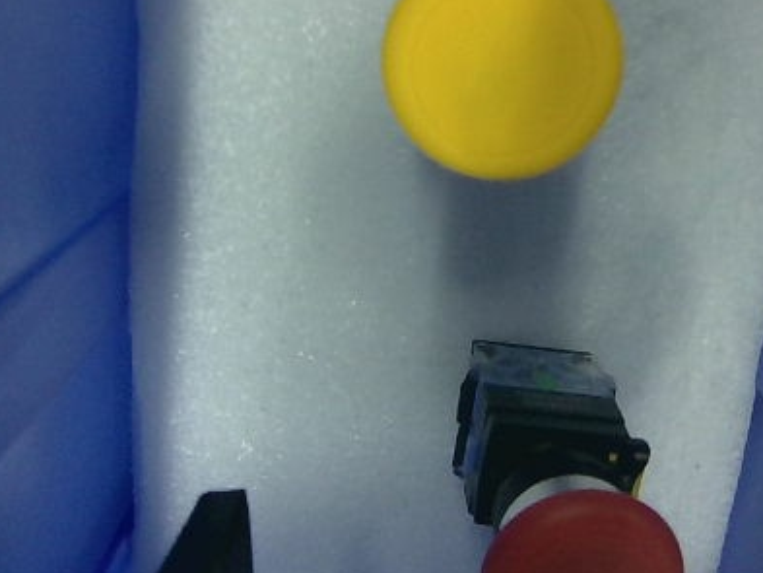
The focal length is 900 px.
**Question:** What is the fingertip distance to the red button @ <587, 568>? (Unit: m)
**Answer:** 0.019 m

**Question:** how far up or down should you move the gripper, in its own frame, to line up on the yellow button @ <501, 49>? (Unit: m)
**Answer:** 0.080 m up

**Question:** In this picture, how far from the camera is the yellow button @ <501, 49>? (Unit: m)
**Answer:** 0.139 m

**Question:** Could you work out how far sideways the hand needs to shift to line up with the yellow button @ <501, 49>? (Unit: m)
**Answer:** 0.004 m left

